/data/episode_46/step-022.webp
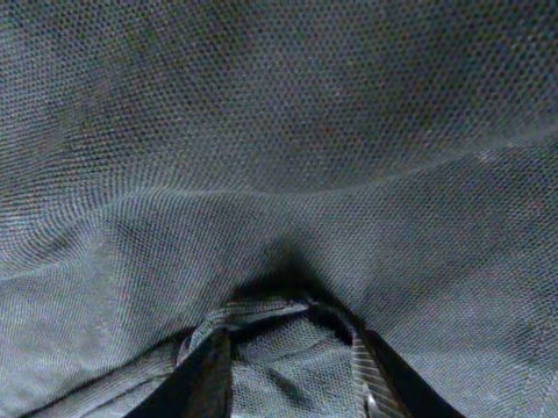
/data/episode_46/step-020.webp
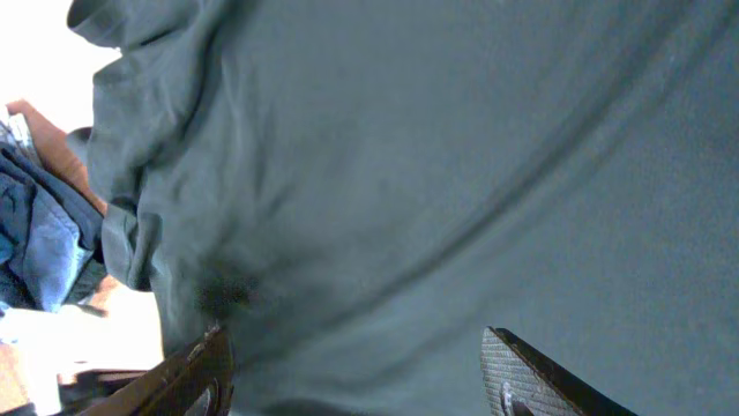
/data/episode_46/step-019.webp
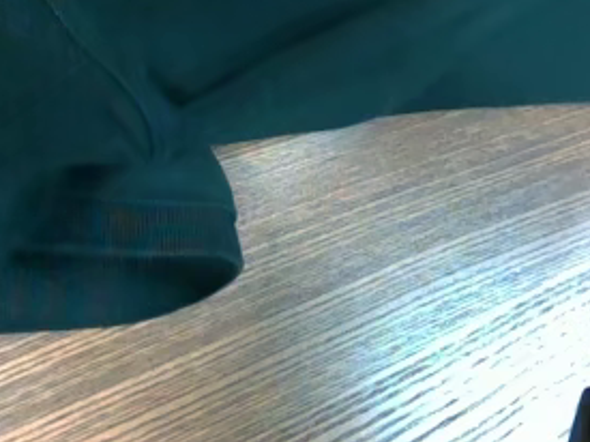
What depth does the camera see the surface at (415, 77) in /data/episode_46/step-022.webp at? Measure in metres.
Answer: 0.070
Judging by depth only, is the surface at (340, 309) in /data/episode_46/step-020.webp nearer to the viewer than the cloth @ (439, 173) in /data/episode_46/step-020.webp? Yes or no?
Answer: no
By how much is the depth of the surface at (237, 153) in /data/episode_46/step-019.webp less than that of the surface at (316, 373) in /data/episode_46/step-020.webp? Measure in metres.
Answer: 0.111
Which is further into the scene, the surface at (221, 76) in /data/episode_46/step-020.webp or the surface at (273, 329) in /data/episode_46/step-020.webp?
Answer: surface at (273, 329) in /data/episode_46/step-020.webp
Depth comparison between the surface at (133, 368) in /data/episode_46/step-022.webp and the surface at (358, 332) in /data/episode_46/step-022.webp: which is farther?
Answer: surface at (133, 368) in /data/episode_46/step-022.webp
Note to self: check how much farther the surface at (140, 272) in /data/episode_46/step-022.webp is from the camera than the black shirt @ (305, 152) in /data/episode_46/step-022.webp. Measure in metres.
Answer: 0.028
